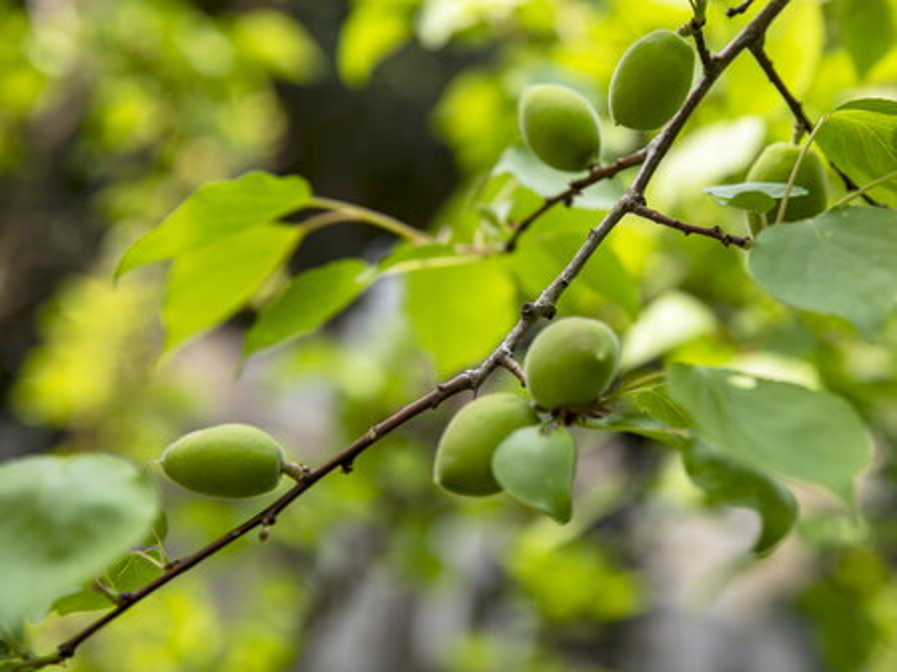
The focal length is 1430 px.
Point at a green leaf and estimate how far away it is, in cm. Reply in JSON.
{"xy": [775, 427], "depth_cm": 34.0}
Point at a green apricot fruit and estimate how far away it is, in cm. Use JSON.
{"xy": [225, 461], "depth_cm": 37.7}
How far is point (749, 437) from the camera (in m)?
0.335
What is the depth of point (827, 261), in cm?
35.0
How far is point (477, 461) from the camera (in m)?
0.365
